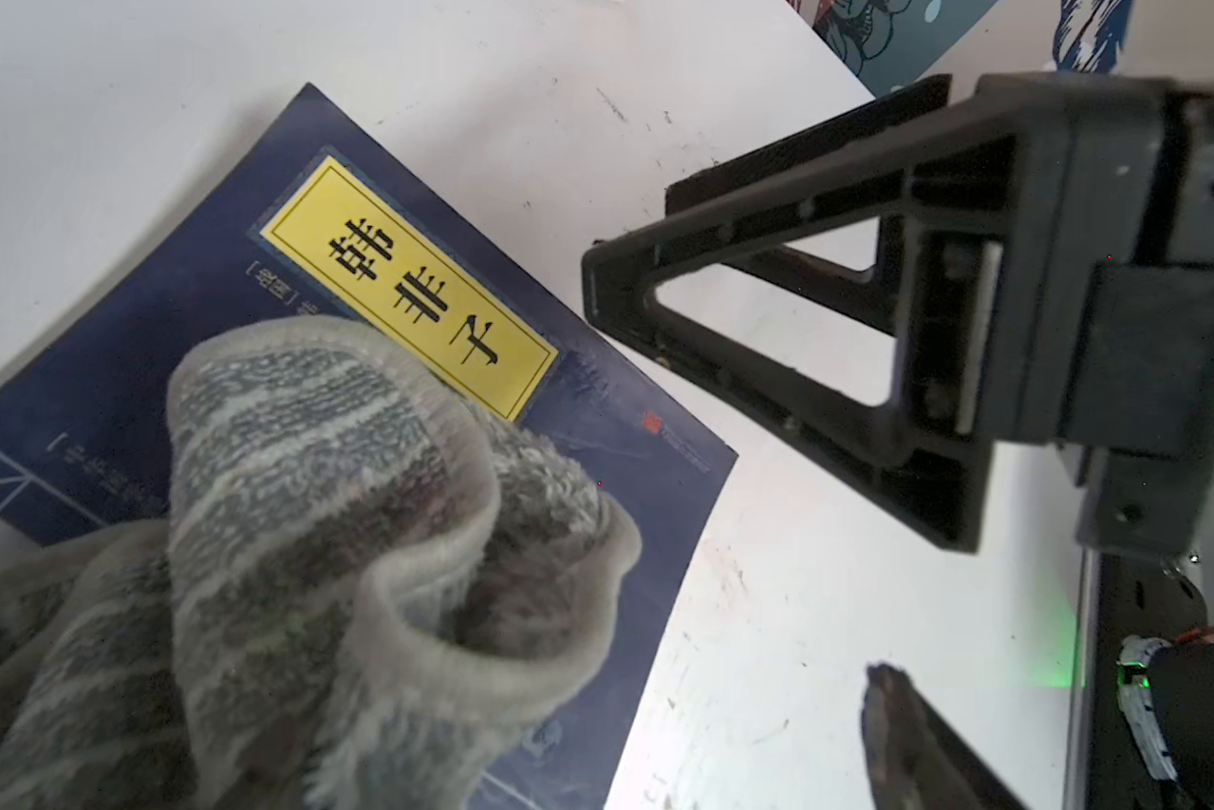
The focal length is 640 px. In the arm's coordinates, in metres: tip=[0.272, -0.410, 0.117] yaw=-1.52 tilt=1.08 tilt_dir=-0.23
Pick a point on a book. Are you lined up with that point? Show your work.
Book: pixel (113, 368)
Spot straight below the gripper: (433, 724)
Error right in the picture ≈ -0.096 m
Error up in the picture ≈ 0.073 m
Picture right, in the arm's axes = (cos(yaw), sin(yaw)) = (cos(-1.52), sin(-1.52)) = (0.051, -0.999)
Picture up, in the arm's axes = (-sin(yaw), cos(yaw)) = (0.999, 0.051)
Move = error right × picture right + error up × picture up = -0.096 × (0.051, -0.999) + 0.073 × (0.999, 0.051) = (0.068, 0.100) m
Goal = tip + move = (0.272, -0.410) + (0.068, 0.100) = (0.340, -0.310) m
Distance to move = √(0.068² + 0.100²) = 0.121 m
Lined up (within 0.02 m)? 0.121 ≥ 0.02, so no
